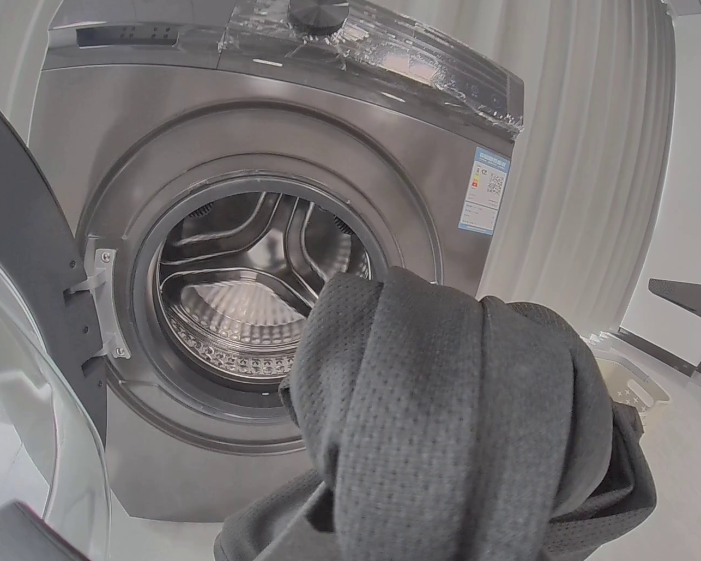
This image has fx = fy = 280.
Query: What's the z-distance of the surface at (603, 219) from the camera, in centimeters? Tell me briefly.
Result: From the viewpoint of this photo, the surface at (603, 219) is 108.7 centimeters away.
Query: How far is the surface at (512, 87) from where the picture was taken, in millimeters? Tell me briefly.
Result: The range from the camera to the surface at (512, 87) is 295 millimeters.
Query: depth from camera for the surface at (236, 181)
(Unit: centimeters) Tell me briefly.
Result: From where the picture was taken, the surface at (236, 181) is about 26.8 centimeters away.
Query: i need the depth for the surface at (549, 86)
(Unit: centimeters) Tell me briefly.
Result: The surface at (549, 86) has a depth from the camera of 74.5 centimeters.
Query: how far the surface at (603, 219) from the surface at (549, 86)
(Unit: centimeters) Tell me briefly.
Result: Taking depth into account, the surface at (603, 219) and the surface at (549, 86) are 79.4 centimeters apart.
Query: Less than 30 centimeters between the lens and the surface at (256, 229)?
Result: No.
